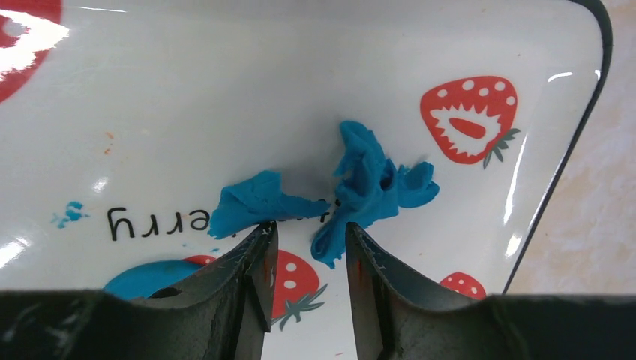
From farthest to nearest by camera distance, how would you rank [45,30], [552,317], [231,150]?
[231,150], [45,30], [552,317]

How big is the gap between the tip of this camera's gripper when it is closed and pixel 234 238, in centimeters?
3.7

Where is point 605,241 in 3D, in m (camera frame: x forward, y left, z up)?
(0.267, -0.240, -0.050)

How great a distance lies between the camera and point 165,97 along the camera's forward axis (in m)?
0.12

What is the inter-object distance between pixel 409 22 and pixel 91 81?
12.0cm

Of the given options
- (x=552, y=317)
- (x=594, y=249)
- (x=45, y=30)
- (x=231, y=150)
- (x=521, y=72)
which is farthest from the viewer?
(x=594, y=249)

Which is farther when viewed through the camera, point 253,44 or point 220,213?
point 220,213

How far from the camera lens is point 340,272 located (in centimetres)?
18.6

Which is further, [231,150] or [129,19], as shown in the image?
[231,150]

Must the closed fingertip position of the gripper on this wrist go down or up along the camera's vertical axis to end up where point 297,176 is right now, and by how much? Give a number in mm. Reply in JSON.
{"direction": "up", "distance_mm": 23}

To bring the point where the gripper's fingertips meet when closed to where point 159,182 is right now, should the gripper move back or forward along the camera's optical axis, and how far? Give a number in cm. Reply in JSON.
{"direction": "back", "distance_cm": 1.8}

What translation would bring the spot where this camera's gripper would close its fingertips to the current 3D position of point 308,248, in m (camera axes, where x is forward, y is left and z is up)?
(0.021, 0.001, -0.014)

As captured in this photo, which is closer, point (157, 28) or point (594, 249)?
point (157, 28)

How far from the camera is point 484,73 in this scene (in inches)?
6.01

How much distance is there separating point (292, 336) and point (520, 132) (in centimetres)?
17.8

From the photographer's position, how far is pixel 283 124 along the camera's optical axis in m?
0.14

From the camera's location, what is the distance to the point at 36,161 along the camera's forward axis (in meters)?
0.11

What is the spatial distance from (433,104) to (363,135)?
3.9 centimetres

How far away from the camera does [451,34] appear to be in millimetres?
139

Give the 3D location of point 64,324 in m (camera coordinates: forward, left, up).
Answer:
(0.032, 0.025, -0.014)

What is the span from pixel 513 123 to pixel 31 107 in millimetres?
211

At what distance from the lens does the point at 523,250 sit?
23.6 cm

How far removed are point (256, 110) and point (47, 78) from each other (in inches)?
2.69

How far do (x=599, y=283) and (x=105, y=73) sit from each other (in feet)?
1.33

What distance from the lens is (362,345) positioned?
0.302ft

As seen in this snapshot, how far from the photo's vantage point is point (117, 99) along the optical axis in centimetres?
11.3

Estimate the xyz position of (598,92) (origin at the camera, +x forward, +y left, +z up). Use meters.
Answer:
(0.184, -0.161, 0.051)
